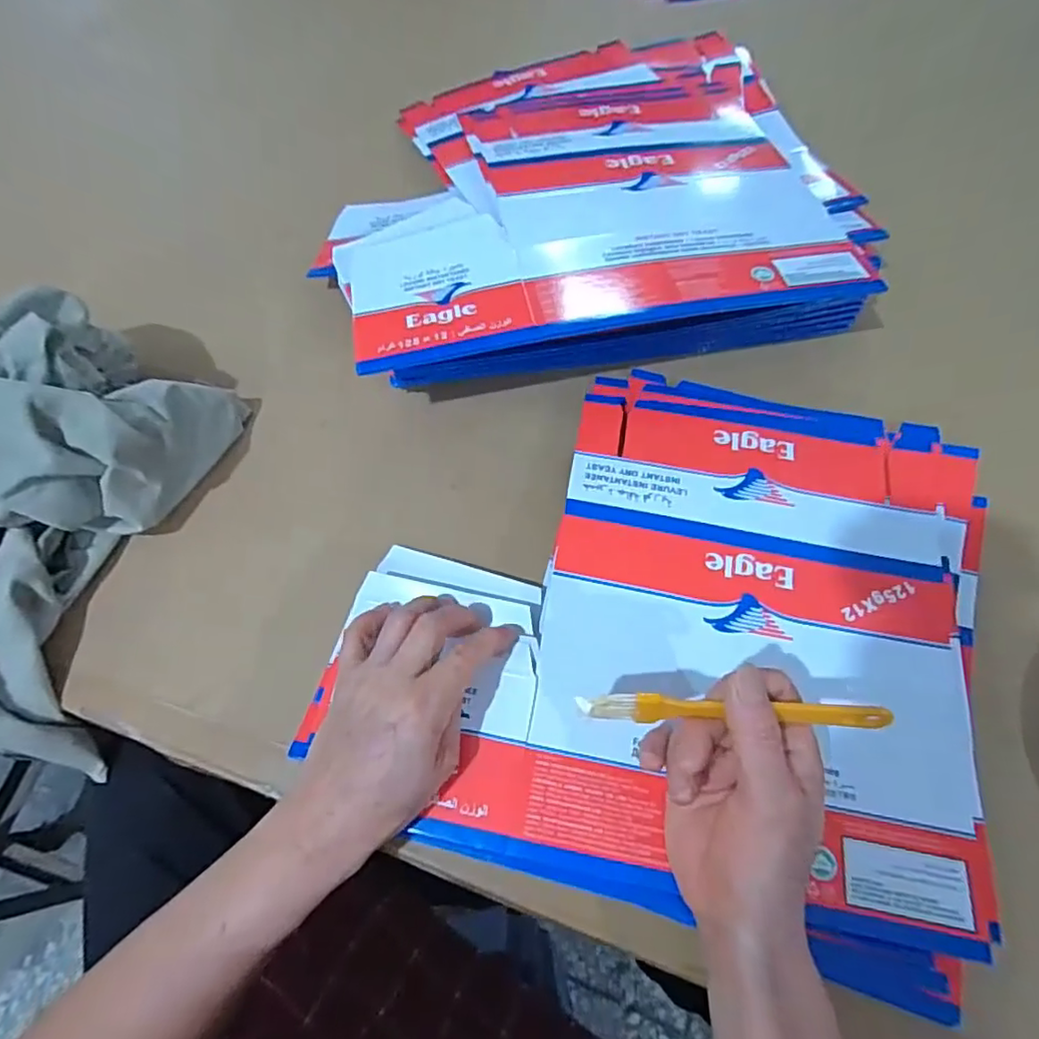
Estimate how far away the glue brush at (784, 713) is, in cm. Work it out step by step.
Edge pixels: (577, 707), (893, 715)
Physical span parallel to the image plane ~ 14.7 cm
Apparent span = sqrt((893 - 577)**2 + (715 - 707)**2) = 316 px
Focal length ~ 600 px
Distance from the camera = focal length * physical span / apparent span = 600 * 14.7 / 316 = 27.9 cm
